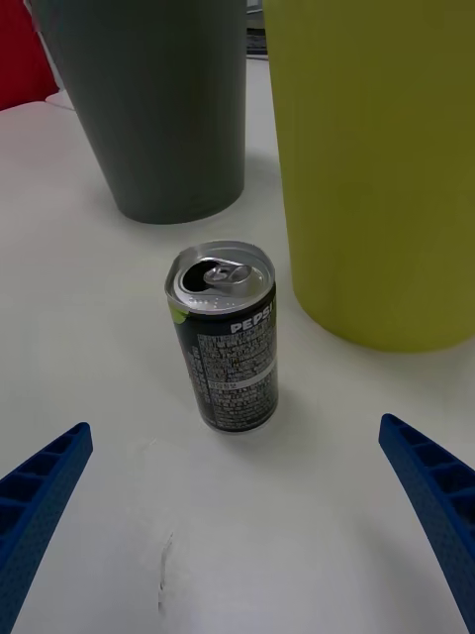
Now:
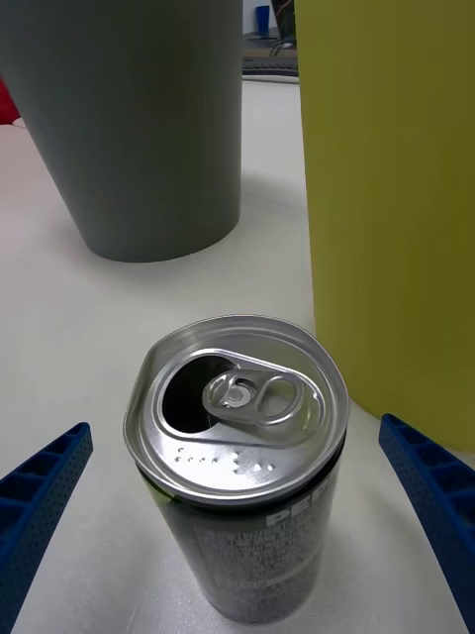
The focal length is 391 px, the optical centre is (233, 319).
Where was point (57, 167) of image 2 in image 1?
[99, 147]
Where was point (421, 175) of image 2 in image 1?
[330, 164]
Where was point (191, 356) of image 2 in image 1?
[198, 260]
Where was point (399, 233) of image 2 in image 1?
[324, 198]
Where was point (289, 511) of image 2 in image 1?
[241, 324]
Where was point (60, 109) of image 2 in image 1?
[105, 103]
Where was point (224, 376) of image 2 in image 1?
[214, 269]
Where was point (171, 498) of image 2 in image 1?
[186, 317]
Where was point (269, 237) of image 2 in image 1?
[264, 204]
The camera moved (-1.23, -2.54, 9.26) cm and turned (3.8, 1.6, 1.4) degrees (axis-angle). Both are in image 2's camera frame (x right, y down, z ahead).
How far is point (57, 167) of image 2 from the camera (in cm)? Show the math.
In image 1: (99, 147)
Lens distortion: small
Corrected for the turn = (99, 147) rotated by (-3.8, -1.6, -1.4) degrees = (87, 179)
Parallax in x = 87 - 57 = 30 px
Pixels from centre = 87 - 233 = -146 px
Depth = (focal length * move right - pixels from centre * move ahead) / parallax = (391 * (-1.23) - (-146) * 9.26) / 30 = (-480.93 - (-1351.96)) / 30 = 871.03 / 30 = 29.0 cm
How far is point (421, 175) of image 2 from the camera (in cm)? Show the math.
In image 1: (330, 164)
Lens distortion: small
Corrected for the turn = (330, 164) rotated by (-3.8, -1.6, -1.4) degrees = (313, 192)
Parallax in x = 313 - 421 = -108 px
Pixels from centre = 313 - 233 = 80 px
Depth = (focal length * move right - pixels from centre * move ahead) / parallax = (391 * (-1.23) - 80 * 9.26) / (-108) = (-480.93 - 740.8) / (-108) = -1221.73 / (-108) = 11.3 cm
